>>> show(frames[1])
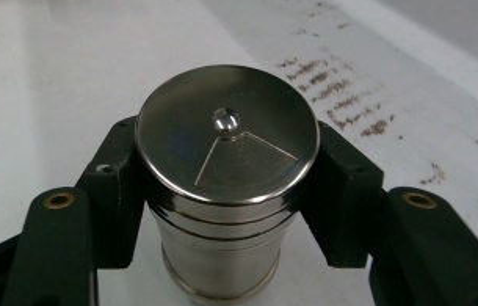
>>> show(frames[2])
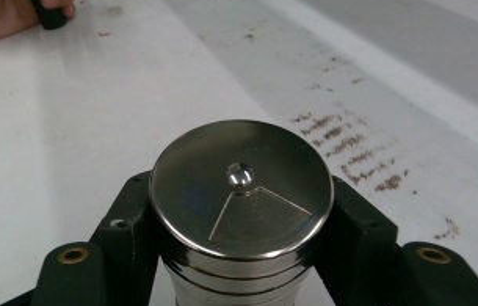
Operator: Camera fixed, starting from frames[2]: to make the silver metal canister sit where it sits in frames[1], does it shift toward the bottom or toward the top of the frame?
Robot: Toward the top
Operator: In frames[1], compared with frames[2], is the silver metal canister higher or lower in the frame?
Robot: Higher
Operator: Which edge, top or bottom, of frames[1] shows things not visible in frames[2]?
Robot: Bottom
